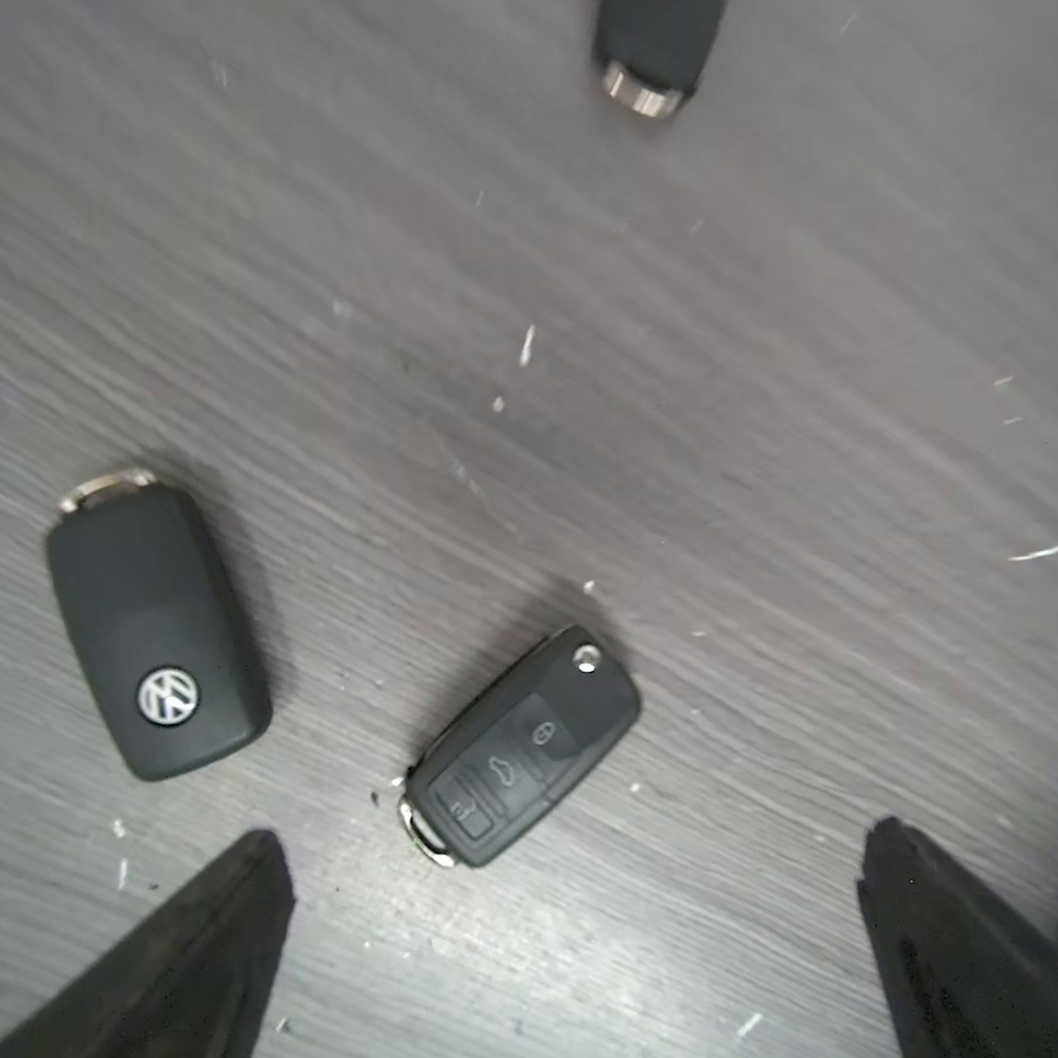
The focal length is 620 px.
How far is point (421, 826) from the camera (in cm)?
16.8
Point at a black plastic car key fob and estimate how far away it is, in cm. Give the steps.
Pixel: (145, 592)
Opposite edges: (94, 480), (213, 759)
Size in the image = √((213 - 94)² + (759 - 480)²) = 303 px
Physical size ≈ 7.1 cm
Distance from the camera = focal length × physical size / size in the image = 620 × 7.1 / 303 = 14.5 cm
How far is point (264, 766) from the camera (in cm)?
16.3
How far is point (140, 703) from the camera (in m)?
0.142
